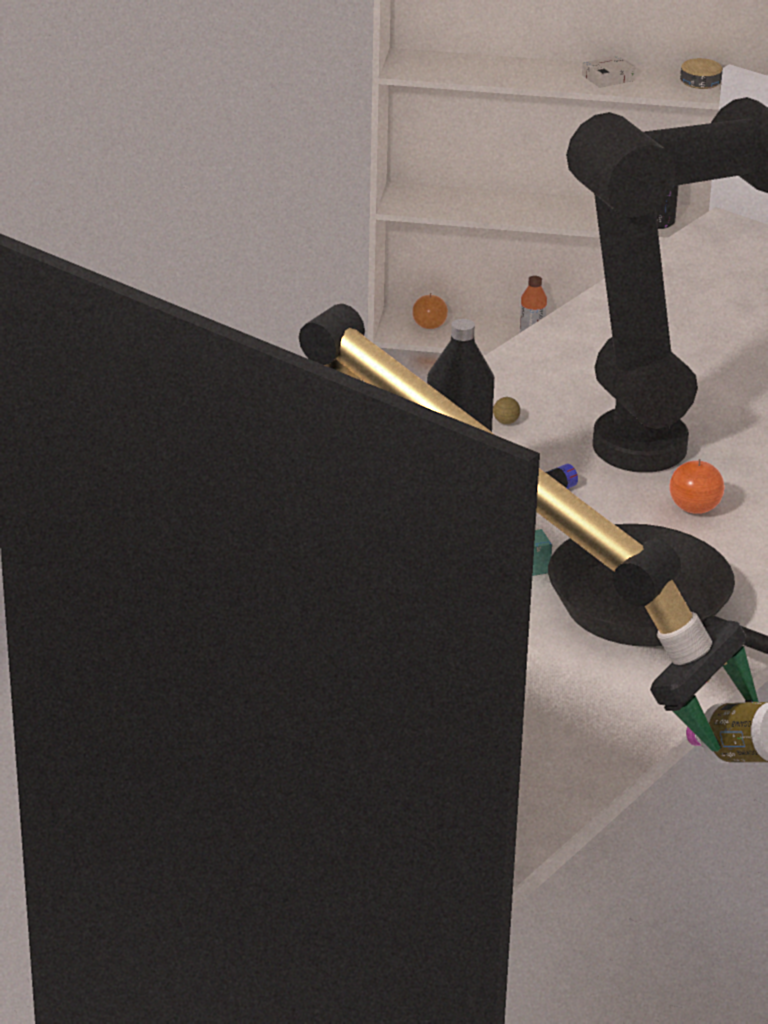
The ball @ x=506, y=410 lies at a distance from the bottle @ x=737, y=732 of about 89 cm.
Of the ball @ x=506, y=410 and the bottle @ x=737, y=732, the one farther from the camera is the ball.
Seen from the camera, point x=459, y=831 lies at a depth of 282 cm.
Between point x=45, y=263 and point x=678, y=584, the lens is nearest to point x=45, y=263.
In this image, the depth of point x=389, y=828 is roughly 289 cm.
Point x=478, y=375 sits 332 cm from the camera.
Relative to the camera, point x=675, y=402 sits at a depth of 357 cm.
